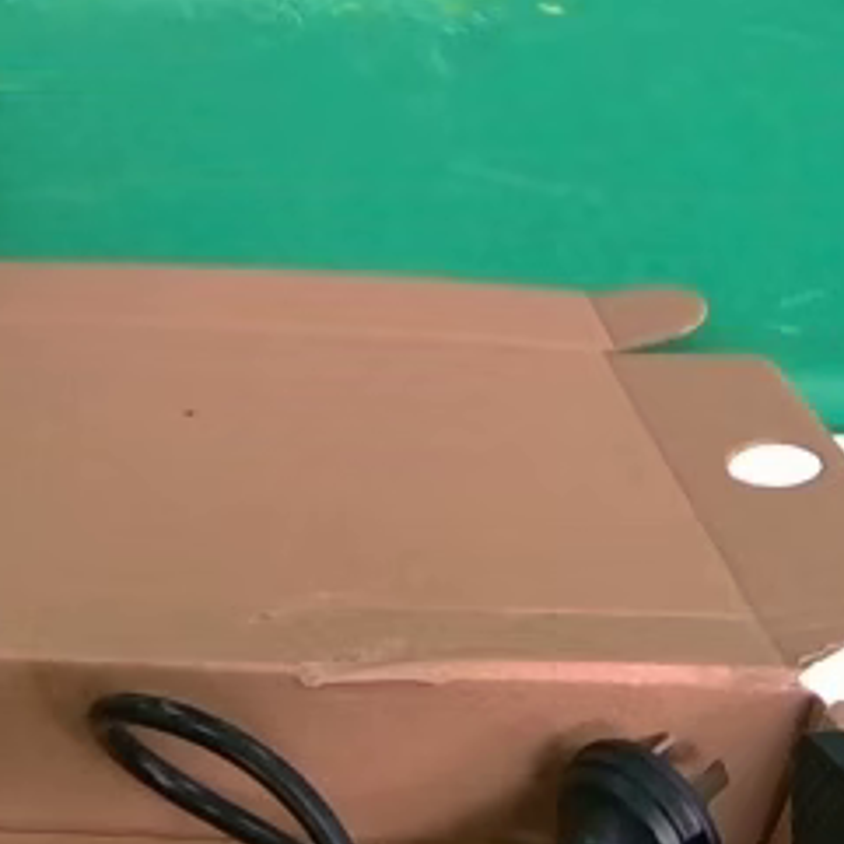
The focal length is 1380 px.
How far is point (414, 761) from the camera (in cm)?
31.0
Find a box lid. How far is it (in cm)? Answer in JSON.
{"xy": [316, 474], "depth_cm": 37.8}
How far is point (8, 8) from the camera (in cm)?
75.7
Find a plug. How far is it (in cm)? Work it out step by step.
Position in the image: (635, 828)
Endpoints: (557, 823), (717, 834)
Size in the image = sqrt((717 - 557)**2 + (834 - 823)**2) = 160 px
Actual size ~ 3.3 cm
Distance = focal length * actual size / size in the image = 1380 * 3.3 / 160 = 28.5 cm
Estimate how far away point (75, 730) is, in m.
0.312
